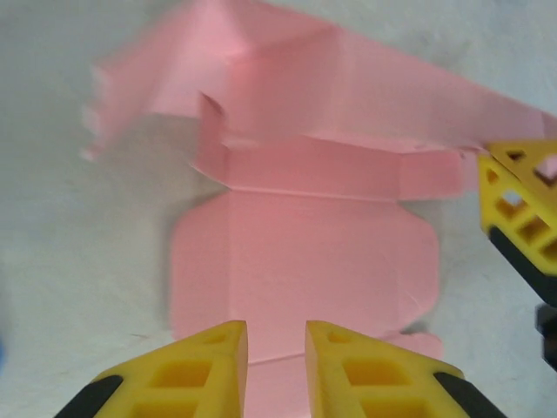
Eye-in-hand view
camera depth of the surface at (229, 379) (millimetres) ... 63
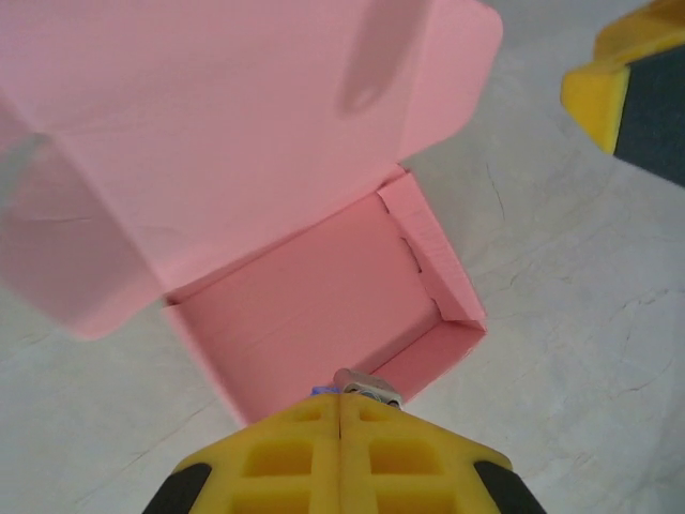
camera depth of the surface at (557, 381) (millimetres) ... 315
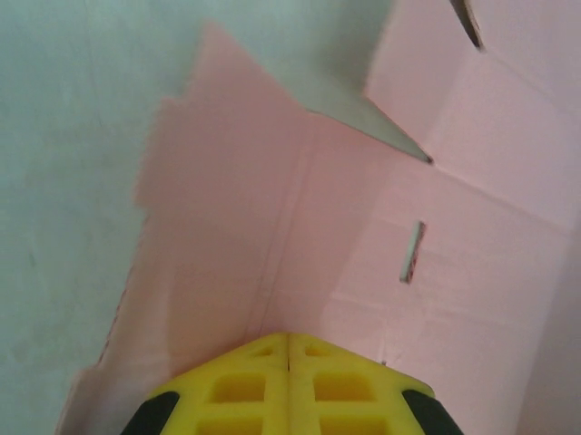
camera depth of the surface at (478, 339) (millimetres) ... 128
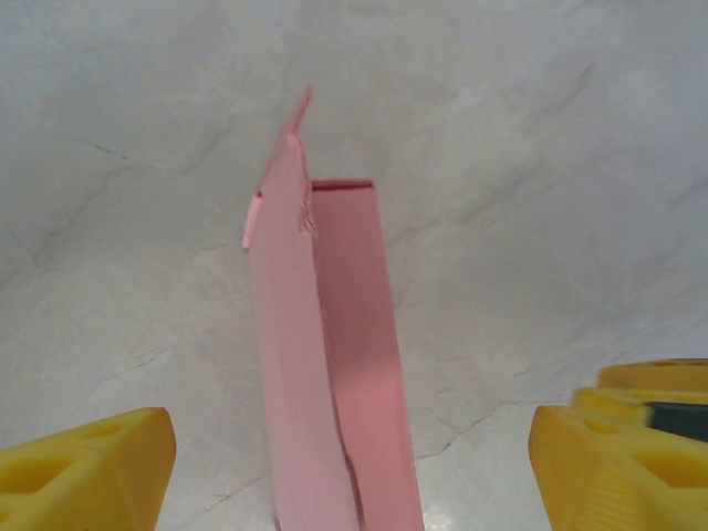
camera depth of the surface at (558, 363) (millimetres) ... 285
